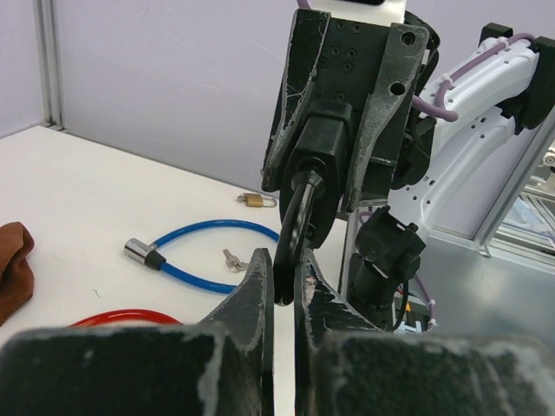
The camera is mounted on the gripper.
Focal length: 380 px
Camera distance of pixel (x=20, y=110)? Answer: 32.2 in.
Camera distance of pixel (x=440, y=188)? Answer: 19.0 in.
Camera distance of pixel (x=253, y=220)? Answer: 27.5 in.
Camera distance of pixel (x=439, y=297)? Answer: 24.6 in.
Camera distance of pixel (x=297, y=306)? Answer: 3.5 in.
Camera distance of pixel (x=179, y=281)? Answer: 21.0 in.
